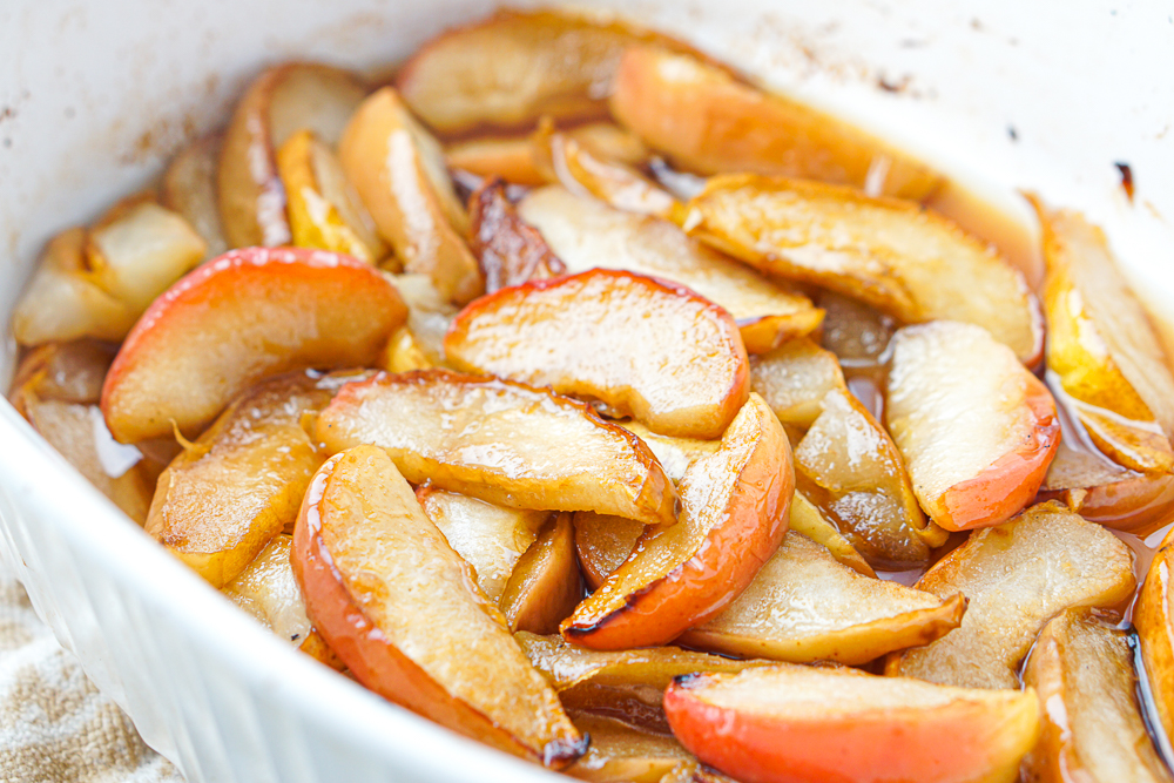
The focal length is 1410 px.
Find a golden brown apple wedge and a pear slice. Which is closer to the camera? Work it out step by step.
Golden brown apple wedge: at (870, 252), depth ~ 29.5 cm
Pear slice: at (501, 444), depth ~ 24.4 cm
Depths: 24.4 < 29.5
Closer: pear slice
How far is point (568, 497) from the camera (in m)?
0.236
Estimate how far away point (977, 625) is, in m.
0.238
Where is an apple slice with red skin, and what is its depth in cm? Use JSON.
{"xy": [418, 613], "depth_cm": 21.7}
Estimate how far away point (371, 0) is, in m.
0.360
